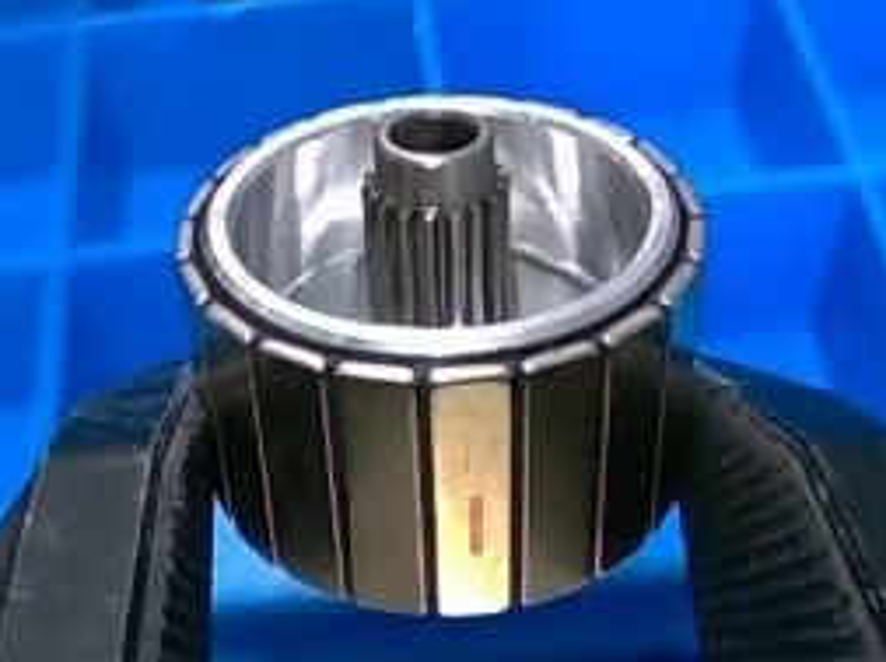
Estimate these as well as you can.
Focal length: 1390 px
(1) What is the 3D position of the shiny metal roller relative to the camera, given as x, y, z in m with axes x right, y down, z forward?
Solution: (0.011, 0.000, 0.096)
